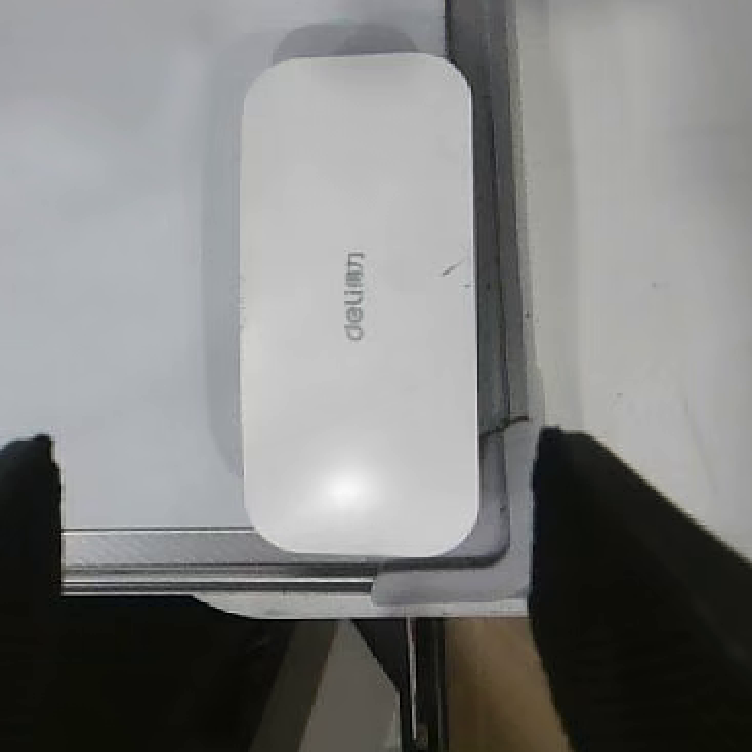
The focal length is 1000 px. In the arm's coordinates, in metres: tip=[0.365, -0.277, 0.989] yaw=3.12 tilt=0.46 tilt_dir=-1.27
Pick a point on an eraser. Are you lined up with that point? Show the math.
Eraser: pixel (357, 361)
Going straight down, the gripper lands at: (365, 390)
Offset right in the picture ≈ -0.002 m
Offset up in the picture ≈ 0.008 m
Picture right, in the arm's axes = (cos(yaw), sin(yaw)) = (cos(3.12), sin(3.12)) = (-1.000, 0.022)
Picture up, in the arm's axes = (-sin(yaw), cos(yaw)) = (-0.022, -1.000)
Move = offset right × picture right + offset up × picture up = -0.002 × (-1.000, 0.022) + 0.008 × (-0.022, -1.000) = (0.002, -0.008) m
Goal = tip + move = (0.365, -0.277) + (0.002, -0.008) = (0.367, -0.285) m
Distance to move = √(0.002² + (-0.008)²) = 0.008 m
Lined up (within 0.02 m)? 0.008 < 0.02, so yes
